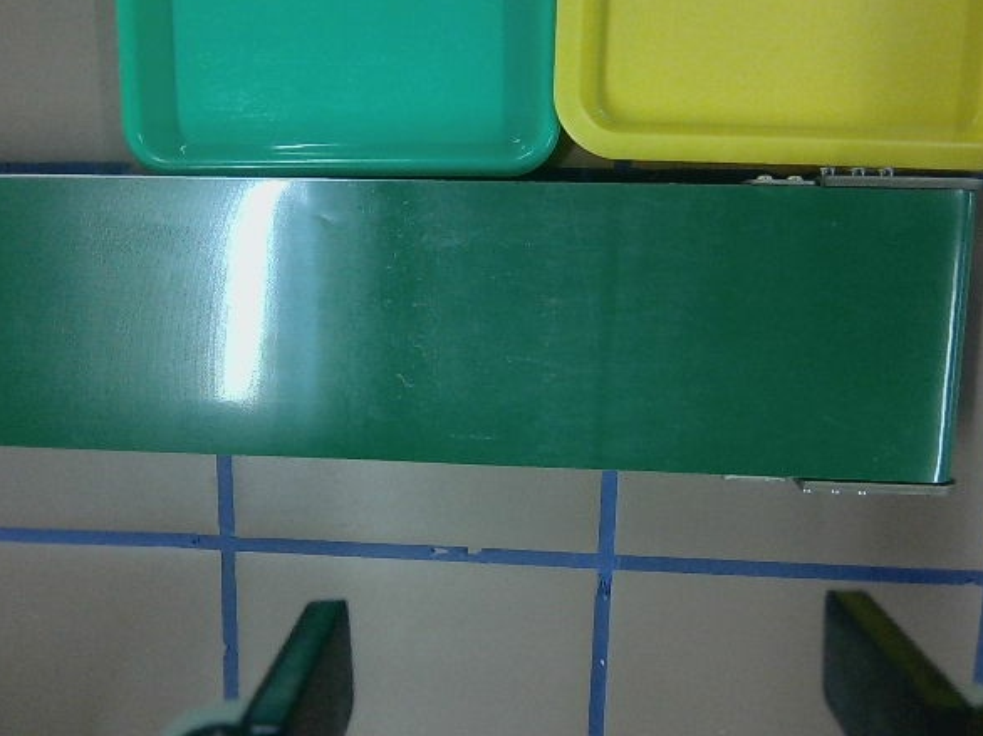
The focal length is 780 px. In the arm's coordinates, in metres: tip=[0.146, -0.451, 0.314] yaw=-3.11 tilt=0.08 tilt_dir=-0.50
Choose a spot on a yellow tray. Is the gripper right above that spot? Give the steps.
Yellow tray: at (717, 47)
Spot straight below the gripper: (582, 408)
Error right in the picture ≈ 0.080 m
Error up in the picture ≈ 0.198 m
Picture right, in the arm's axes = (cos(yaw), sin(yaw)) = (cos(-3.11), sin(-3.11)) = (-1.000, -0.032)
Picture up, in the arm's axes = (-sin(yaw), cos(yaw)) = (0.032, -1.000)
Move = error right · picture right + error up · picture up = 0.080 · (-1.000, -0.032) + 0.198 · (0.032, -1.000) = (-0.074, -0.201) m
Goal = tip + move = (0.146, -0.451) + (-0.074, -0.201) = (0.072, -0.652) m
Distance to move = √((-0.074)² + (-0.201)²) = 0.214 m
Lined up (within 0.02 m)? 0.214 ≥ 0.02, so no
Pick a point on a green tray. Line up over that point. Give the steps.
Green tray: at (322, 52)
Spot straight below the gripper: (582, 408)
Error right in the picture ≈ -0.150 m
Error up in the picture ≈ 0.205 m
Picture right, in the arm's axes = (cos(yaw), sin(yaw)) = (cos(-3.11), sin(-3.11)) = (-1.000, -0.032)
Picture up, in the arm's axes = (-sin(yaw), cos(yaw)) = (0.032, -1.000)
Move = error right · picture right + error up · picture up = -0.150 · (-1.000, -0.032) + 0.205 · (0.032, -1.000) = (0.157, -0.200) m
Goal = tip + move = (0.146, -0.451) + (0.157, -0.200) = (0.303, -0.651) m
Distance to move = √(0.157² + (-0.200)²) = 0.254 m
Already lined up (within 0.02 m)? 0.254 ≥ 0.02, so no
